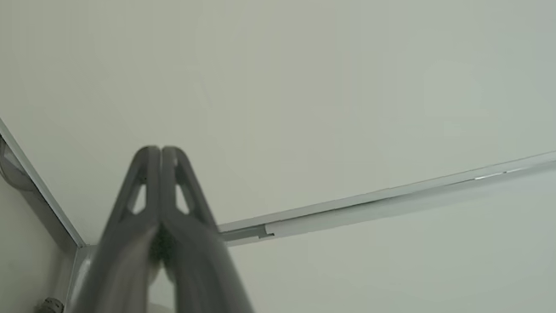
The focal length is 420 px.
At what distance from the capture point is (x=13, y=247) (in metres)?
0.76

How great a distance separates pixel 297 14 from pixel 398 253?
0.63 meters

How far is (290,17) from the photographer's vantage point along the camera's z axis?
0.68 meters

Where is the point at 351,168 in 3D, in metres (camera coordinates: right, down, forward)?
(0.140, 0.023, 0.894)

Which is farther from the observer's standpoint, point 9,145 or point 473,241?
point 473,241

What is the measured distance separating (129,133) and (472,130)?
0.65 metres

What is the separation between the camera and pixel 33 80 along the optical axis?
65.8 centimetres

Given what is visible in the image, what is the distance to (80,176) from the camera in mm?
801

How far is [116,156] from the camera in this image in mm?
786

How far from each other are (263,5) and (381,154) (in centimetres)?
38.6

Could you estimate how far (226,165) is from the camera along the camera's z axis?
2.760 ft

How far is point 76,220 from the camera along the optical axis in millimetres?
872

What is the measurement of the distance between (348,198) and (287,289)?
0.31 m

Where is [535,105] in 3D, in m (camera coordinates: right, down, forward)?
(0.453, -0.096, 0.868)

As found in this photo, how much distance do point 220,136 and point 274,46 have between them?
200 millimetres

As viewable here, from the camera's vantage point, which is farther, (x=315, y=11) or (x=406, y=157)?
(x=406, y=157)

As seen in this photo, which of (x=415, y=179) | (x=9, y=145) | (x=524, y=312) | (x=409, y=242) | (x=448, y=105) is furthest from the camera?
(x=524, y=312)

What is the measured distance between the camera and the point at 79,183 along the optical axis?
81.2 centimetres

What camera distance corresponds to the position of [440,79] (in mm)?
803

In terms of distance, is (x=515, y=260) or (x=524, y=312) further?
(x=524, y=312)

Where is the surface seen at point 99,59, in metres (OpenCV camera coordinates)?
(-0.301, -0.167, 0.660)

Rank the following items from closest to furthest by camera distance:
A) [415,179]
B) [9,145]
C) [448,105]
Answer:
1. [9,145]
2. [448,105]
3. [415,179]

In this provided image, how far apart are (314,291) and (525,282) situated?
0.50 metres
